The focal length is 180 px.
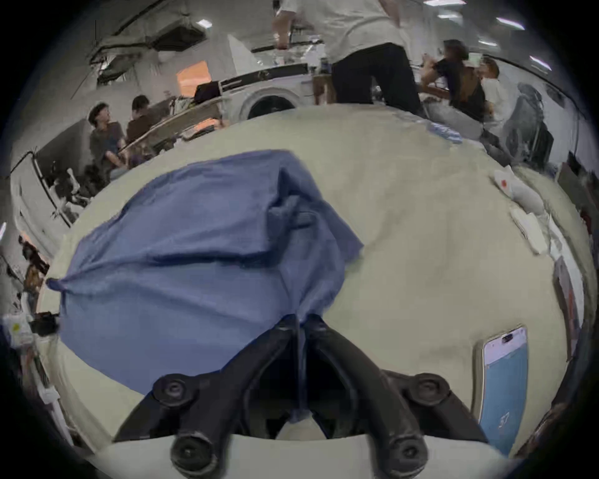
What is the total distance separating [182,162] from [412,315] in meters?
0.581

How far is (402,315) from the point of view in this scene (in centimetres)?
9.5

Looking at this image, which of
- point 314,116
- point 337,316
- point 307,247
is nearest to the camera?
point 337,316

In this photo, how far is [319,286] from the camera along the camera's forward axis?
0.364 feet

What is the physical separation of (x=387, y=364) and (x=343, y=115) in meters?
0.595

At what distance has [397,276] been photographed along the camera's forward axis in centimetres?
11.2

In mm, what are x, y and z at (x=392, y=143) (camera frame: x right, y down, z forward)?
(173, -179, 269)

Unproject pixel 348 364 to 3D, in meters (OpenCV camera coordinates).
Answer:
(0.023, 0.058, 0.067)

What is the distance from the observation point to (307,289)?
4.39 inches

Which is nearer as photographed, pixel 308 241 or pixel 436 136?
pixel 308 241

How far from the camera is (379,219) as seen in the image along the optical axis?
0.150 metres

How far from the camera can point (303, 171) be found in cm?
18.2

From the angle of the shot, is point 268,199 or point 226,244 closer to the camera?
point 226,244

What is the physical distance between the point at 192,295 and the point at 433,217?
226mm

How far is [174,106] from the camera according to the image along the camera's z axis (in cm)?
85.6

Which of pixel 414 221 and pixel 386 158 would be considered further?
pixel 386 158

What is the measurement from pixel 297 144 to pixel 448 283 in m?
0.311

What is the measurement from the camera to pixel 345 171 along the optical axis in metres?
0.210

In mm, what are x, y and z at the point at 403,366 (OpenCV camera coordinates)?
(61, 74, 74)

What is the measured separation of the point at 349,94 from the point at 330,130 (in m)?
0.737

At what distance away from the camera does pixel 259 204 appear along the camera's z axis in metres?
0.157

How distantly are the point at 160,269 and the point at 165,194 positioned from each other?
123 mm

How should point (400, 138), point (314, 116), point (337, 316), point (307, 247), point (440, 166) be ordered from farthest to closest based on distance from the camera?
point (314, 116) → point (400, 138) → point (440, 166) → point (307, 247) → point (337, 316)
